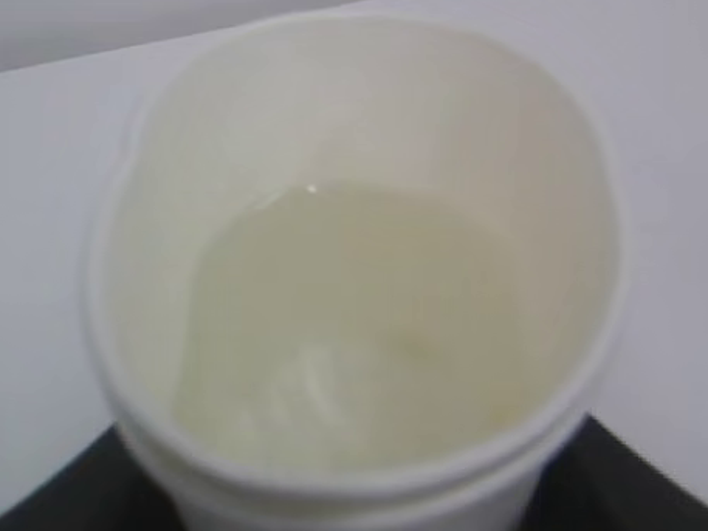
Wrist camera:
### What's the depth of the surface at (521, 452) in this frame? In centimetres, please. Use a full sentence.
The surface at (521, 452) appears at a camera distance of 11.0 cm.

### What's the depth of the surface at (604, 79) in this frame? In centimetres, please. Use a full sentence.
The surface at (604, 79) appears at a camera distance of 35.7 cm.

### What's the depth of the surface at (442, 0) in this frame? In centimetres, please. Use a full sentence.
The surface at (442, 0) appears at a camera distance of 40.4 cm.

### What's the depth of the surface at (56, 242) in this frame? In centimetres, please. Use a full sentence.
The surface at (56, 242) appears at a camera distance of 26.6 cm.

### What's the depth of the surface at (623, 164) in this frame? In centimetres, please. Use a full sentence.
The surface at (623, 164) appears at a camera distance of 31.2 cm.

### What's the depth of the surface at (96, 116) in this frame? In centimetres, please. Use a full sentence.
The surface at (96, 116) appears at a camera distance of 31.8 cm.

